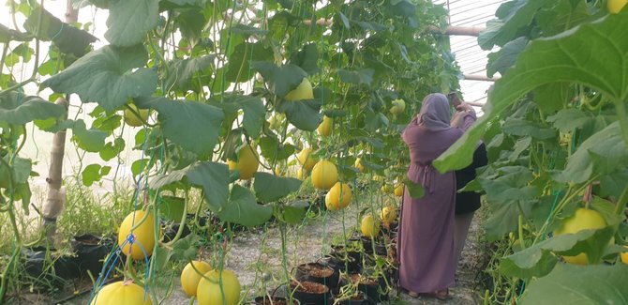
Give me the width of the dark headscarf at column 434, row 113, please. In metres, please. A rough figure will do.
0.26 metres
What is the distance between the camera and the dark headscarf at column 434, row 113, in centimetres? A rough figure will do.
431 centimetres
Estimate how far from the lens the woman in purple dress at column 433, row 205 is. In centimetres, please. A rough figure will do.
439 centimetres
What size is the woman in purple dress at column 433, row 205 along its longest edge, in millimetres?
1397 millimetres
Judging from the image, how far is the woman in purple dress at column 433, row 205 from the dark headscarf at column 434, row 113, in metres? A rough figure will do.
0.64 metres
